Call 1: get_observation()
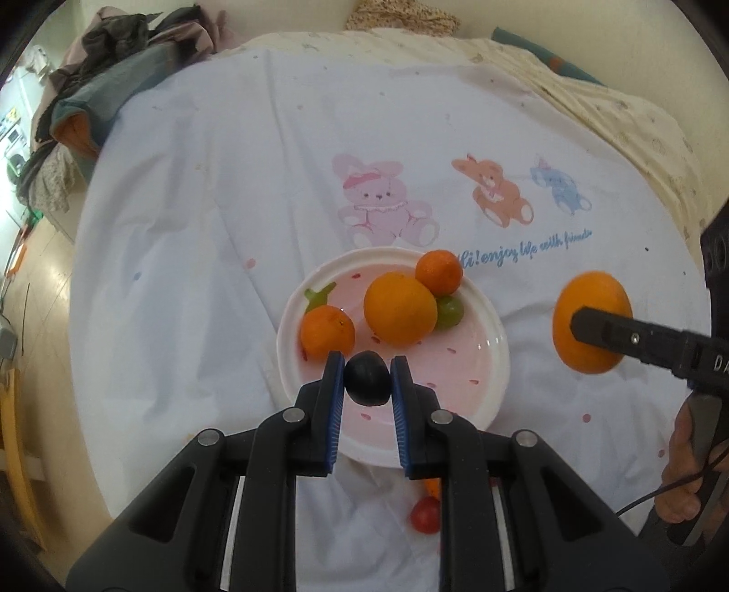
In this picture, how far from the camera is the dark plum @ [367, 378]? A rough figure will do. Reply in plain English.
The distance between the lens and the dark plum @ [367, 378] is 0.11 meters.
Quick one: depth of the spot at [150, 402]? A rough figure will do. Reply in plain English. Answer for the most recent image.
The distance between the lens and the spot at [150, 402] is 0.16 meters.
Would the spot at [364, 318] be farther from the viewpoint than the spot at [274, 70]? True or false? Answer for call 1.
false
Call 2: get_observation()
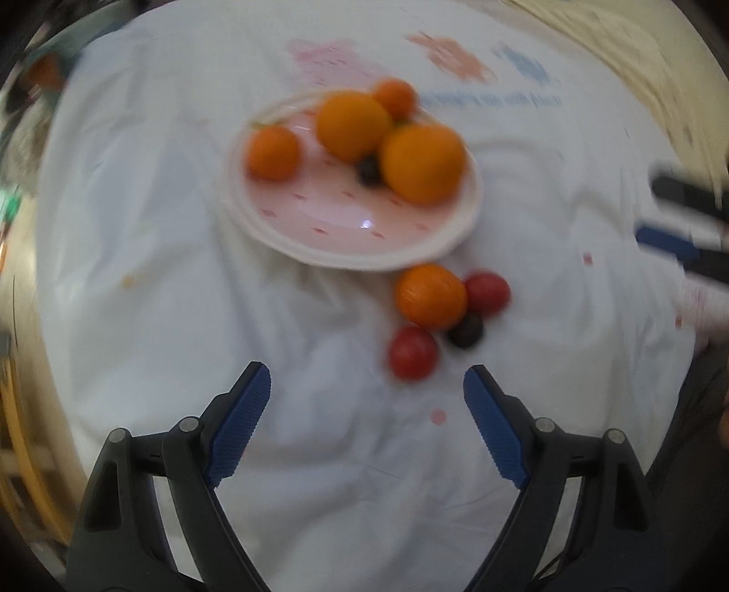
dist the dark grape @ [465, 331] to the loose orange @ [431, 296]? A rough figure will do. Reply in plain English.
From the dark grape @ [465, 331] to the loose orange @ [431, 296] it is 0.04 meters.
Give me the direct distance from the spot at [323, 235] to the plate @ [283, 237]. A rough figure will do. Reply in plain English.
A string stretched from the spot at [323, 235] to the plate @ [283, 237] would measure 0.03 meters.
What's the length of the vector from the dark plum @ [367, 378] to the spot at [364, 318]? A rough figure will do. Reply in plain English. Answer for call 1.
Measured in 3D, the distance from the dark plum @ [367, 378] to the spot at [364, 318] is 0.14 meters.
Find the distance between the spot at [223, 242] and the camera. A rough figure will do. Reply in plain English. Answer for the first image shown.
The spot at [223, 242] sits 0.26 meters from the camera.
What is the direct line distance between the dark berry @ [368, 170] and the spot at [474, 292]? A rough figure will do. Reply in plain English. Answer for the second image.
Measured in 3D, the distance from the dark berry @ [368, 170] to the spot at [474, 292] is 0.11 meters.
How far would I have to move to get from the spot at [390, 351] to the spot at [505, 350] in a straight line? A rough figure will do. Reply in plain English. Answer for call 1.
In the real scene, the spot at [390, 351] and the spot at [505, 350] are separated by 0.10 meters, point to point.
